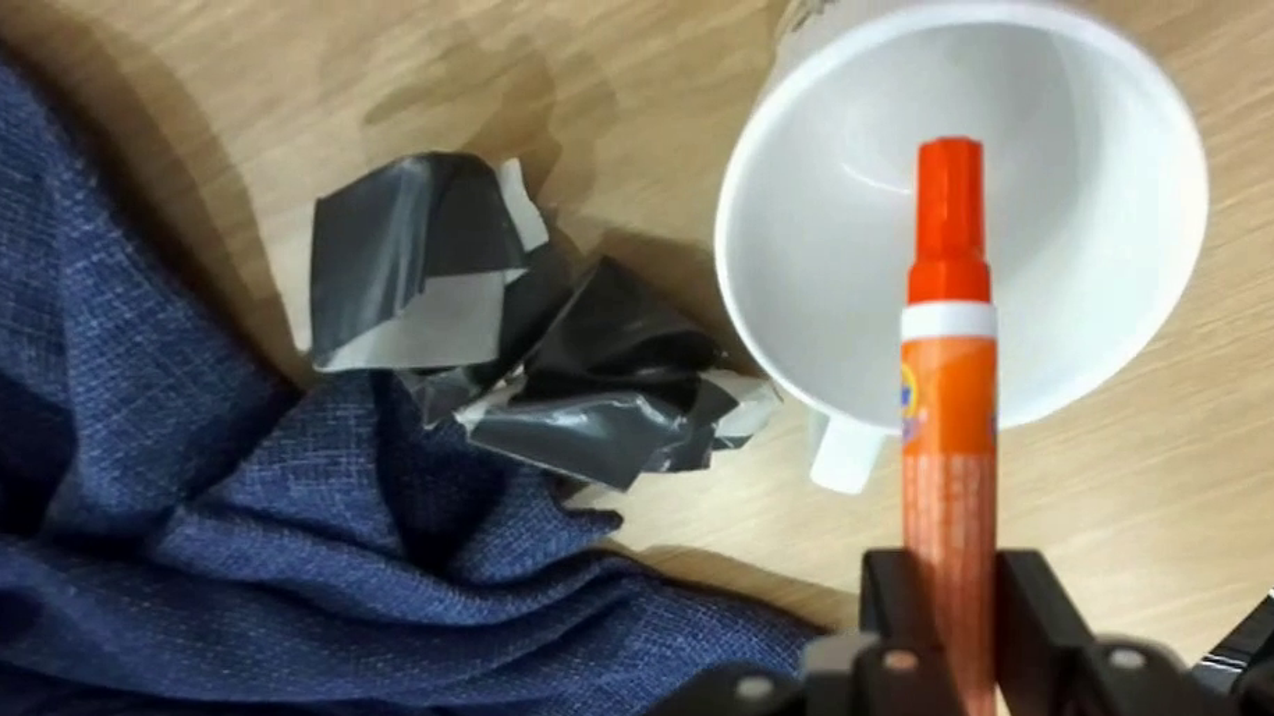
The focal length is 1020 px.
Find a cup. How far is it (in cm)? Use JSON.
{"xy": [1120, 279], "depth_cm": 21.9}
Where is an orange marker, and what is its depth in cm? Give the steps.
Location: (950, 406)
Edges: (902, 438), (996, 438)
Size in the image = 996 - 902 = 94 px
Real size ~ 1.5 cm
Depth = focal length * real size / size in the image = 1020 * 1.5 / 94 = 16.3 cm
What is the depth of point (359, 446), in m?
0.310
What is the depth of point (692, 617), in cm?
38.8
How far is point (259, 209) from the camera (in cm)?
29.0
